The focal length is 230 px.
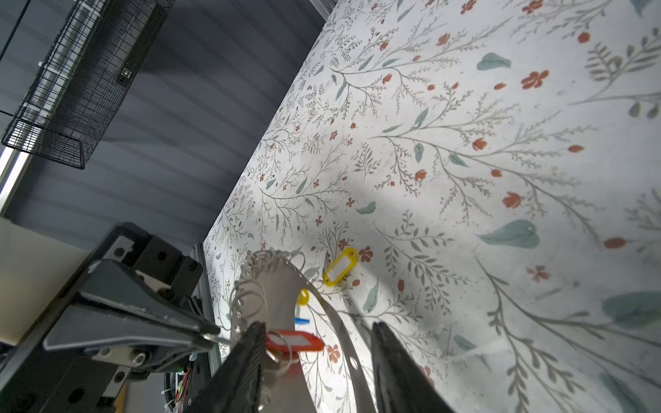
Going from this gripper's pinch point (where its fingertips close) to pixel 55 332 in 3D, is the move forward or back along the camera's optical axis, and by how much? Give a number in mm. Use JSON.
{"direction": "forward", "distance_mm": 23}

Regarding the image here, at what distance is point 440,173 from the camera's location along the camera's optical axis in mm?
218

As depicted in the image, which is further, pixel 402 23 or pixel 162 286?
pixel 402 23

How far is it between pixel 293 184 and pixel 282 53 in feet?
1.38

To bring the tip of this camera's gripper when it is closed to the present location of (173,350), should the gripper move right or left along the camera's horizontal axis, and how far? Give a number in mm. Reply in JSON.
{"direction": "left", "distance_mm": 84}

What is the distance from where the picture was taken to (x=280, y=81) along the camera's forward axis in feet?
2.14

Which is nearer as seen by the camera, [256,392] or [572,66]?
[256,392]

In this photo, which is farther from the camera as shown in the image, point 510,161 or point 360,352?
point 360,352

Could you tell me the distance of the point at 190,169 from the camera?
611 mm

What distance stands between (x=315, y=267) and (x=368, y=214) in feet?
0.30

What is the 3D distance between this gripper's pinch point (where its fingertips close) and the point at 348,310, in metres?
0.15

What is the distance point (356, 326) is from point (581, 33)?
0.951 feet

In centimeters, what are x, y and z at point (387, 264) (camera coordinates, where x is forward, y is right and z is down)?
(22.4, 6.6, 5.7)

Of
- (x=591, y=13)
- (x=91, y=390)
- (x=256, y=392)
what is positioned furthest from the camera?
(x=591, y=13)

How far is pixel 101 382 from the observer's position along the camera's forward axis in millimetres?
142

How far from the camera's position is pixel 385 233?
0.780 ft

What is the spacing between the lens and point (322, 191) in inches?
13.32

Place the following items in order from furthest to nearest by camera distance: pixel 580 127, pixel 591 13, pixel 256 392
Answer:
pixel 591 13
pixel 580 127
pixel 256 392

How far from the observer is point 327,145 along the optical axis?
37.3 cm

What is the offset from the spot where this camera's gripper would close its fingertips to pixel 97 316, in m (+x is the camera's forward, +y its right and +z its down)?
(0.027, -0.114, 0.006)

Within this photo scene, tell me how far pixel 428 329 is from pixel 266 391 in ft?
0.42

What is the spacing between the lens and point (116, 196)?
1.808ft

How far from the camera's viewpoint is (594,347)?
0.401 feet

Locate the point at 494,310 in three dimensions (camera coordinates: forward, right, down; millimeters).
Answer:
(156, 118, 69)

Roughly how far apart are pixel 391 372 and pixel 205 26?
2.252 feet

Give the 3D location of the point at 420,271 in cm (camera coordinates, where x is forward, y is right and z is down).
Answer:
(19.9, 8.7, 5.7)

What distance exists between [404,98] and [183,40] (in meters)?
0.52
